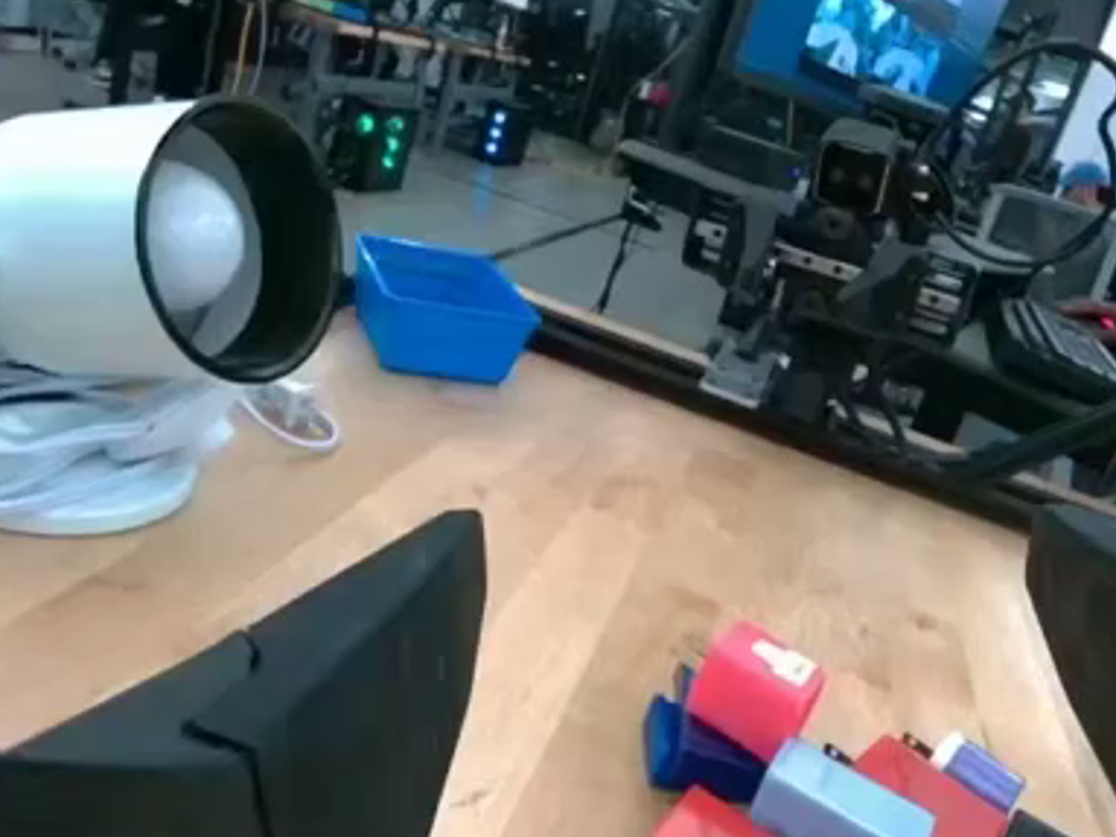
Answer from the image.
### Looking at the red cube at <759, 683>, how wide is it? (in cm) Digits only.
4.0

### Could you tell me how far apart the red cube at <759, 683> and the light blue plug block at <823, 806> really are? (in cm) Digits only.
4.4

